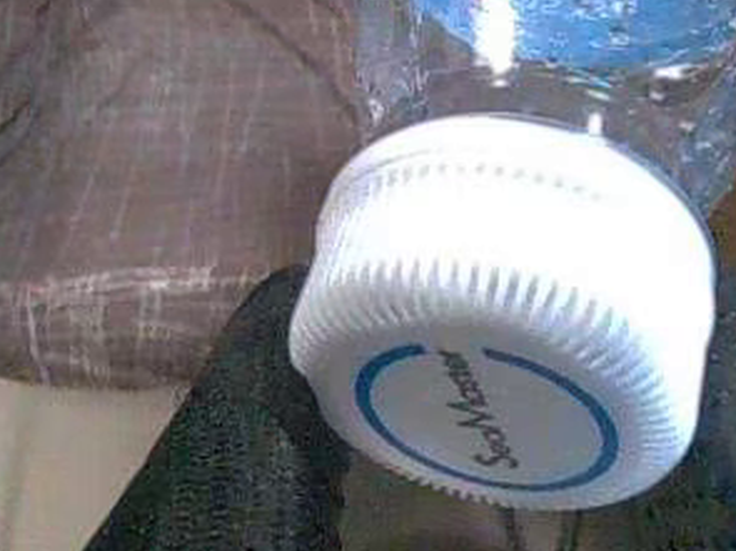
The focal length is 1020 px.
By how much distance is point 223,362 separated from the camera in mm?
79

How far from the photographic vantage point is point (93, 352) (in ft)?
1.992

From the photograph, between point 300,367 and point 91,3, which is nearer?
point 300,367

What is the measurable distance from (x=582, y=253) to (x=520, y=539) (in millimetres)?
930

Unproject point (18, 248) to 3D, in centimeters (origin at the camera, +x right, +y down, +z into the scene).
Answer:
(-21.0, -1.7, 61.5)

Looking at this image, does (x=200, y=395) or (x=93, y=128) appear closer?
(x=200, y=395)

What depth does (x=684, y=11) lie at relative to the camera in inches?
3.48

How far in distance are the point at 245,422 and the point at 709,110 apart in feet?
0.160

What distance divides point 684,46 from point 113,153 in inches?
24.93

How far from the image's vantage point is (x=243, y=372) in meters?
0.077

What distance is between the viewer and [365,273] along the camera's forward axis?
0.064 m

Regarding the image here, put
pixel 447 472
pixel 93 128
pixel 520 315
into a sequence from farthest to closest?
pixel 93 128, pixel 447 472, pixel 520 315

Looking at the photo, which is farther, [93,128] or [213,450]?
[93,128]

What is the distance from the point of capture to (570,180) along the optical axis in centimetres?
6.4

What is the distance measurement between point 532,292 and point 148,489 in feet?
0.097

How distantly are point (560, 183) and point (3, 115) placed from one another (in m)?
0.664

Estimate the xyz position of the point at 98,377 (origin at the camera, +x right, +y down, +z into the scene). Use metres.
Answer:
(-0.162, 0.062, 0.619)

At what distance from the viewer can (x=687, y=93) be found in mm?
85

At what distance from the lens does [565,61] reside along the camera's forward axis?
8.2 centimetres

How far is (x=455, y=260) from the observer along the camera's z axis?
0.200ft

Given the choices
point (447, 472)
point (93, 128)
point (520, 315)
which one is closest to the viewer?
point (520, 315)

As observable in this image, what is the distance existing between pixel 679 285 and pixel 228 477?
3.3 centimetres

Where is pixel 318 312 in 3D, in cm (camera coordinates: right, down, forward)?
(-0.3, 0.3, 6.8)
